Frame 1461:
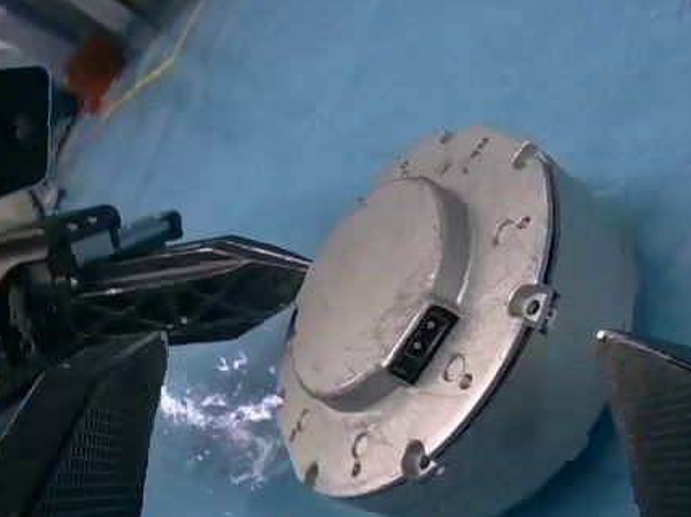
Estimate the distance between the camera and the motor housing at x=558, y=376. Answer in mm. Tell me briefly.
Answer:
About 121 mm.
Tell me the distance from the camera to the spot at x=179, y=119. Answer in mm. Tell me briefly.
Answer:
560 mm, roughly.
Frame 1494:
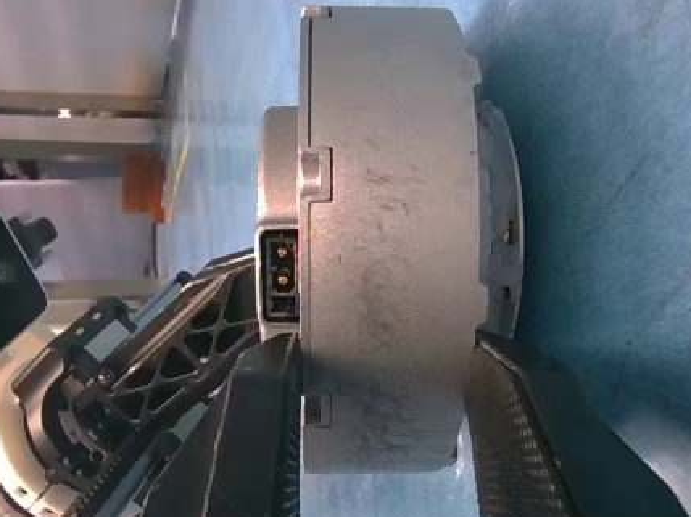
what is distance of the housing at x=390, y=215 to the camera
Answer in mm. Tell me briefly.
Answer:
Roughly 93 mm from the viewpoint.
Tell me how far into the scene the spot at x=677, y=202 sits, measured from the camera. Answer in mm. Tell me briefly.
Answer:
Around 93 mm.
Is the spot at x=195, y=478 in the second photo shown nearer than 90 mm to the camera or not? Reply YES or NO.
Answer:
YES.
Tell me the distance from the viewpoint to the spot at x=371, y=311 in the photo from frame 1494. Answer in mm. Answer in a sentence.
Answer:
The depth is 93 mm.
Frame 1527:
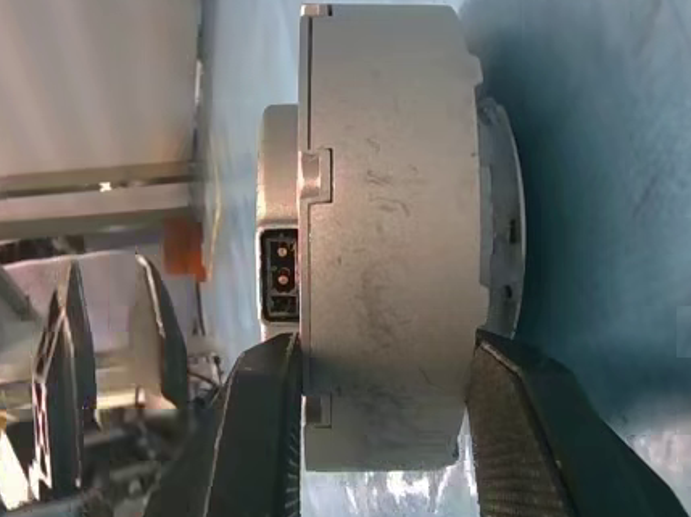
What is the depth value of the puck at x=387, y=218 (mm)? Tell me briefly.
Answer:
92 mm or so.
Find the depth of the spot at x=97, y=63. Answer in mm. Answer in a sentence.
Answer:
It's about 820 mm away.
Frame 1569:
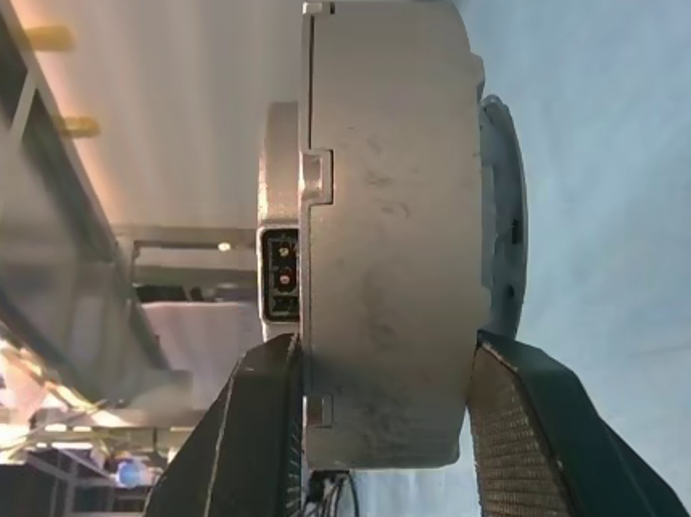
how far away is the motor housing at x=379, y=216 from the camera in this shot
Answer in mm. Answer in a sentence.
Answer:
The depth is 90 mm.
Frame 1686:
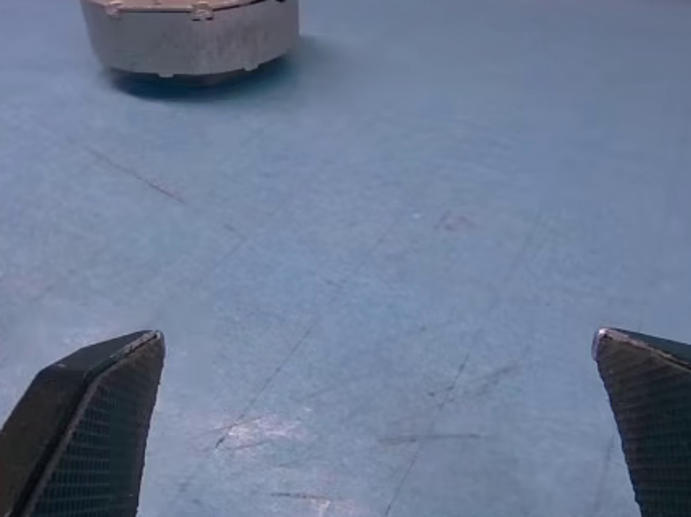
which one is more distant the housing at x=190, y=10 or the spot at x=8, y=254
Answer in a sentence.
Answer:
The housing at x=190, y=10 is more distant.
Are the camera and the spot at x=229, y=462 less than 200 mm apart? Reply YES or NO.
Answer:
YES.
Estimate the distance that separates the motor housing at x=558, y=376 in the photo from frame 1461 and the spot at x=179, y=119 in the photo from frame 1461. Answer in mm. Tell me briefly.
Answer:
About 498 mm.
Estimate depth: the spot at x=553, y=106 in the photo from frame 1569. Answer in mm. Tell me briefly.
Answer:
About 328 mm.
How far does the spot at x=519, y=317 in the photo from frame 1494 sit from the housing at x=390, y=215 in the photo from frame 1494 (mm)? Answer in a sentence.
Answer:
The distance is about 48 mm.
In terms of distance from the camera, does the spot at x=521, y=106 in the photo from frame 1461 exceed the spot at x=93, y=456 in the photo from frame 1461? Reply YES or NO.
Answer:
YES.
